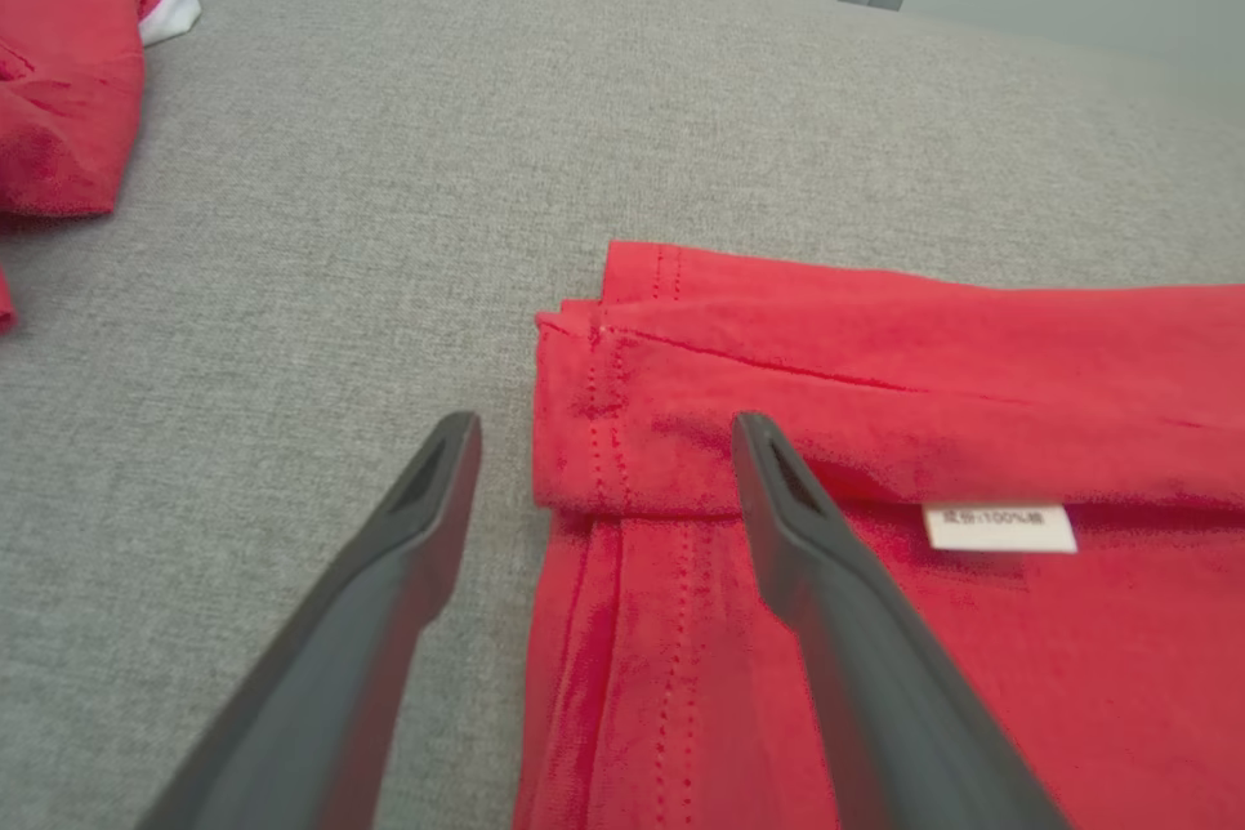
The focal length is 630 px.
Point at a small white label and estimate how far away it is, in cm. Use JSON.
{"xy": [998, 529], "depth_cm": 12.0}
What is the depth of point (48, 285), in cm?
15.7
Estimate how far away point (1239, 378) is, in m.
0.141
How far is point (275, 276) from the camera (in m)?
0.164
